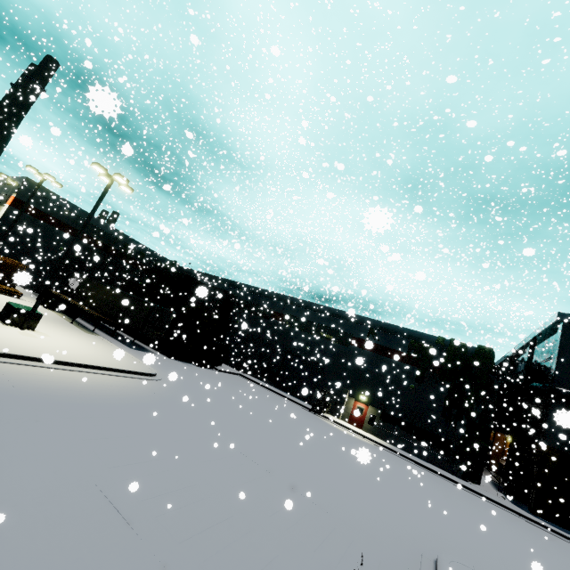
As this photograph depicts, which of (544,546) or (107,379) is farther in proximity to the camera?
(544,546)

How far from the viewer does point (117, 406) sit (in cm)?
1105

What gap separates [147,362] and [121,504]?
4.21m

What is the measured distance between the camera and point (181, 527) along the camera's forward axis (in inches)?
243

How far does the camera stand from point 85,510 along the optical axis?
561cm

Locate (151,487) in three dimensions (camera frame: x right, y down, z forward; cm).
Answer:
(-331, 504, 709)

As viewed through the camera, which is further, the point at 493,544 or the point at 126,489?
the point at 493,544

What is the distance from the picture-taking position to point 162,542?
220 inches

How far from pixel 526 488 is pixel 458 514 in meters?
16.1

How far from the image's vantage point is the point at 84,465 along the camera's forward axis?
692 centimetres

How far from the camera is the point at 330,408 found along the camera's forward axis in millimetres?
29625

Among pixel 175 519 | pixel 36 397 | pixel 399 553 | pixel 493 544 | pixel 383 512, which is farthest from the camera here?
pixel 493 544

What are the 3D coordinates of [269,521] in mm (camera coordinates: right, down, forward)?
(-419, 6359, 7664)

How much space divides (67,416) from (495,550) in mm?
17387

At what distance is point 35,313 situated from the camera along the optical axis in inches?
621

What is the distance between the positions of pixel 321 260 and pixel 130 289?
1398 inches

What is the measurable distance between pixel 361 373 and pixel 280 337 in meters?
10.5

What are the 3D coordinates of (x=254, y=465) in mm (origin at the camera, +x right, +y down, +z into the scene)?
(-1160, 6808, 10758)

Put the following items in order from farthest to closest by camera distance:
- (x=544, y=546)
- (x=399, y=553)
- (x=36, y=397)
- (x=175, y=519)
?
(x=544, y=546)
(x=36, y=397)
(x=399, y=553)
(x=175, y=519)

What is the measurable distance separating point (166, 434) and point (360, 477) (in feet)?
32.5

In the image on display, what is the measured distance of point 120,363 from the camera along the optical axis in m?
16.3

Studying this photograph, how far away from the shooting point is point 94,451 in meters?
7.65
